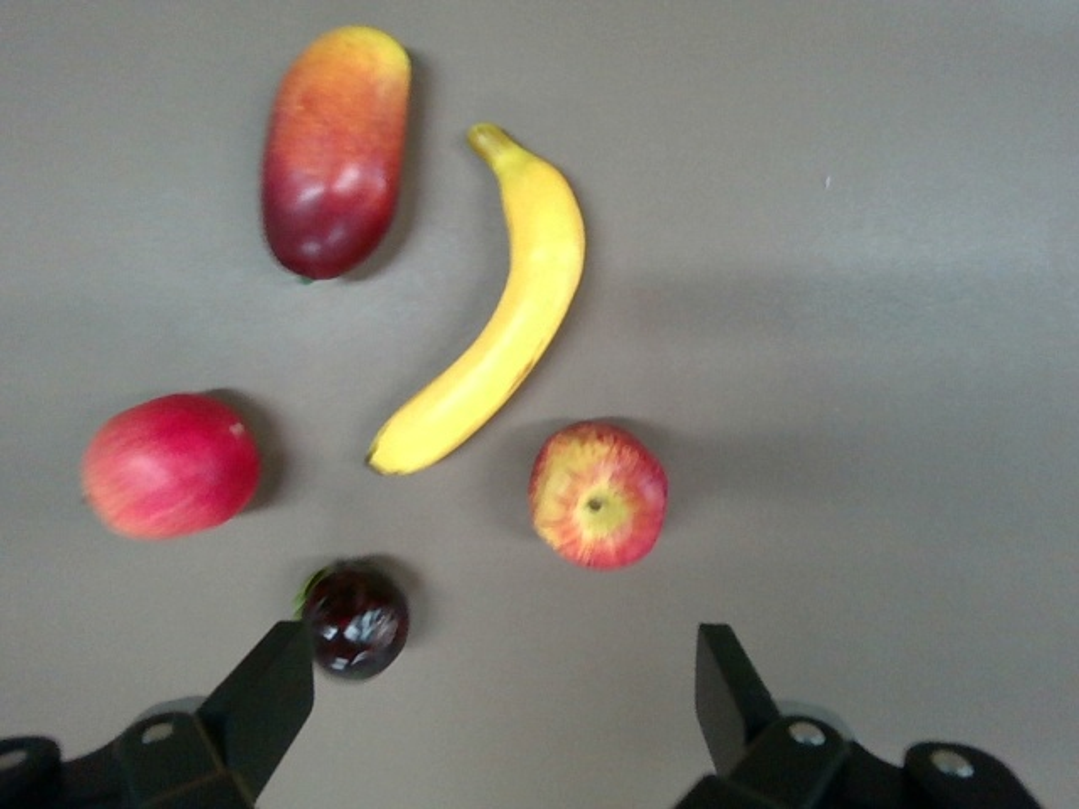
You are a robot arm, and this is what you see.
For a two-finger grasp, how wide is the apple @ column 597, row 484? In m, please.

0.069 meters or so.

How far from the camera would you say the banana @ column 466, row 395 is? In m, please.

0.330 meters, roughly.

What's the depth of the apple @ column 597, row 484 in this frame? In m, please.

The camera is 0.312 meters from the apple @ column 597, row 484.

